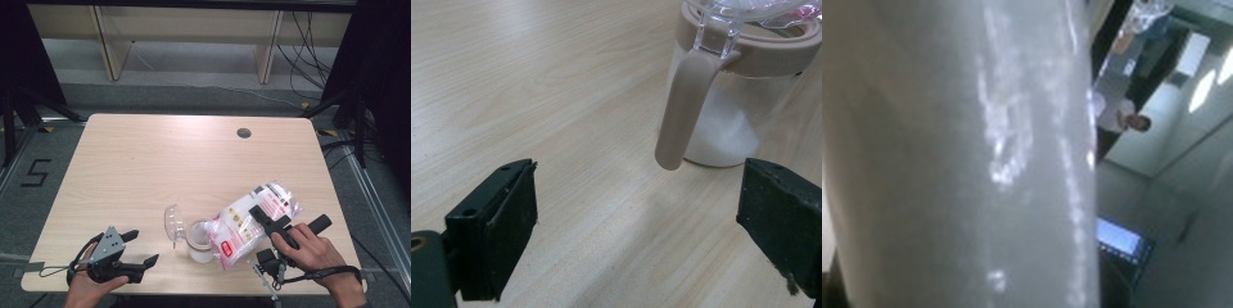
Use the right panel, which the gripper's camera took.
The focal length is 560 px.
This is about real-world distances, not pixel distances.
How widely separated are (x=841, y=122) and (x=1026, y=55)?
0.073ft

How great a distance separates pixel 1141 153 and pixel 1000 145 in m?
3.478

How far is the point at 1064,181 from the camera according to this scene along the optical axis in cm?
6.8

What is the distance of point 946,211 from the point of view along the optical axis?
62 mm

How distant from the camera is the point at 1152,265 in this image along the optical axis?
3.523m

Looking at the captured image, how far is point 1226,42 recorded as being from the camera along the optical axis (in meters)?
3.439

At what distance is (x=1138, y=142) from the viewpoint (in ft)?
11.389

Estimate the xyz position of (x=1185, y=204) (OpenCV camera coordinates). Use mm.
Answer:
(883, 300, 3492)

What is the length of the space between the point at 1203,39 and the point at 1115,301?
3.544m

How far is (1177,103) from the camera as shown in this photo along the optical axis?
3465mm

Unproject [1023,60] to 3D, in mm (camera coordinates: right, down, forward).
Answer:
(-1, -10, 64)

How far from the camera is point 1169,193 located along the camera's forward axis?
349.4 centimetres

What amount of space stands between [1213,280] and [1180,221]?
0.391 metres

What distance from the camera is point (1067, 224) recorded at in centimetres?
6.8

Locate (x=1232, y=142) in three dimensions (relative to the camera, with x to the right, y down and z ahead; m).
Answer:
(1.102, -0.051, 3.453)

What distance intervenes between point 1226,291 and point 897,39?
3693 mm

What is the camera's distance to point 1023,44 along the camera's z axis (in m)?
0.064
